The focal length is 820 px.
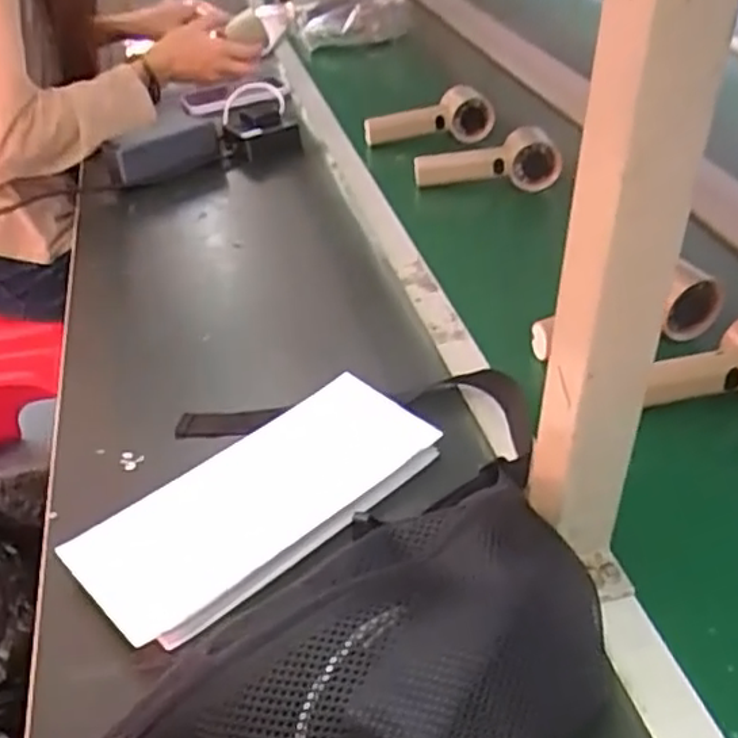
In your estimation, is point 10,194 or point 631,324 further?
point 10,194

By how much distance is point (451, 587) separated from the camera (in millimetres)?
398

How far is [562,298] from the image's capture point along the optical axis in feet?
1.38

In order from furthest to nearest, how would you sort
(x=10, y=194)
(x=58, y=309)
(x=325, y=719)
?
1. (x=58, y=309)
2. (x=10, y=194)
3. (x=325, y=719)

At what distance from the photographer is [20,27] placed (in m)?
0.88

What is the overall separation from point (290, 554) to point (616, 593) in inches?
7.48

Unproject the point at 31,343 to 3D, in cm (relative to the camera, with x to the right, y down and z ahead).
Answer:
(-48.7, -3.7, 118.6)

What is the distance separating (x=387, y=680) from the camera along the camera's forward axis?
357mm

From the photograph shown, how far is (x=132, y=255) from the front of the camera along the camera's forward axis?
80.1 cm

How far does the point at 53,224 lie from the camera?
1.07 metres

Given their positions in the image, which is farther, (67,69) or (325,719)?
(67,69)

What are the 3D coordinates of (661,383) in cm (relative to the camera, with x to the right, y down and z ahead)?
(21.1, 1.1, 58.9)

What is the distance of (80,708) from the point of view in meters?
0.45

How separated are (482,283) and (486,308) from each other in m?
0.03

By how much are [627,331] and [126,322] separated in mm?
551

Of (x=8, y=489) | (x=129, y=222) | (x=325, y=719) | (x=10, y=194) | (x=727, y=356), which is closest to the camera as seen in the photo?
(x=325, y=719)

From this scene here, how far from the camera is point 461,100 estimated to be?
101.8 centimetres

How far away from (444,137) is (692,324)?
18.34 inches

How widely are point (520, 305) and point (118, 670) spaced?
0.55 metres

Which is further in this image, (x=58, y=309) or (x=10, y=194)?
(x=58, y=309)

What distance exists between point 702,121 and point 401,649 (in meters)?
0.26

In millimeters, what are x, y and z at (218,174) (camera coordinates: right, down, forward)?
(-176, -228, 963)

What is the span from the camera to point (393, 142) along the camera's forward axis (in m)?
1.02
